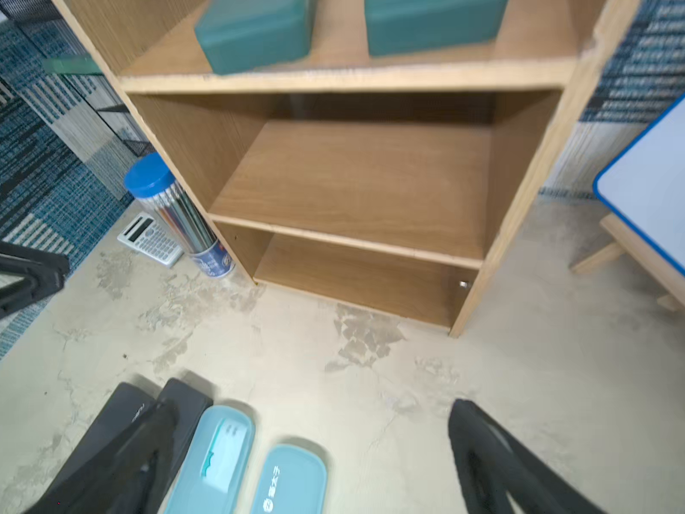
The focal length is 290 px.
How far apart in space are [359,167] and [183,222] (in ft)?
0.856

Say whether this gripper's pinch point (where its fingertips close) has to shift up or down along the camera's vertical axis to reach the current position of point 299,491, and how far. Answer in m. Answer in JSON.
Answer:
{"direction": "down", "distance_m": 0.189}

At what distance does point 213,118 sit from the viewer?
326mm

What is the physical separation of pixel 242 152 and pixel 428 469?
1.405ft

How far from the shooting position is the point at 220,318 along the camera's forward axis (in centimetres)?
45.9

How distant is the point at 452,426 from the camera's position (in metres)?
0.099

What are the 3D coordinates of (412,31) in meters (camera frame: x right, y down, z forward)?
(0.036, -0.112, 0.158)

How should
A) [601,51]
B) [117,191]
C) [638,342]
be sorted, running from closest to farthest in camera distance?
[601,51], [638,342], [117,191]

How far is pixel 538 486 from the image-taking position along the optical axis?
2.62 inches

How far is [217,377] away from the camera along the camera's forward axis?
406mm

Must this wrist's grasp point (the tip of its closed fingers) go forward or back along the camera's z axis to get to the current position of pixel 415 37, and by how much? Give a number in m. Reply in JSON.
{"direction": "forward", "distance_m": 0.066}

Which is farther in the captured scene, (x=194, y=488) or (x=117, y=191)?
(x=117, y=191)

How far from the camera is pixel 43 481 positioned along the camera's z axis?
351 mm

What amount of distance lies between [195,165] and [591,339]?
0.516 meters

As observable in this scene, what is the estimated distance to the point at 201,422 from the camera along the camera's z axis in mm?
359

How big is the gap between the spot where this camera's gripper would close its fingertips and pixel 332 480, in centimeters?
30.3

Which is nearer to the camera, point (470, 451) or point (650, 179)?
point (470, 451)

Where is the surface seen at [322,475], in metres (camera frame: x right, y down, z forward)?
(-0.024, 0.226, 0.321)

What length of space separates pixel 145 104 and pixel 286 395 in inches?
13.80

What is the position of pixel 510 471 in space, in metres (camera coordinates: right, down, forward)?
(0.039, 0.047, 0.073)

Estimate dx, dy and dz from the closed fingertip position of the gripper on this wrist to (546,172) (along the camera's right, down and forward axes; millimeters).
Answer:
(130, -97, 90)

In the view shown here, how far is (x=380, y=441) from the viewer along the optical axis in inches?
13.72

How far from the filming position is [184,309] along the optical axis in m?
0.474

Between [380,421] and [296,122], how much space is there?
395mm

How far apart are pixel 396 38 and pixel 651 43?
0.394 metres

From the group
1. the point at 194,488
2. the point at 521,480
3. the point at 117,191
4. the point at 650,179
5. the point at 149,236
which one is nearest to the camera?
the point at 521,480

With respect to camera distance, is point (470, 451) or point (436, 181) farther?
point (436, 181)
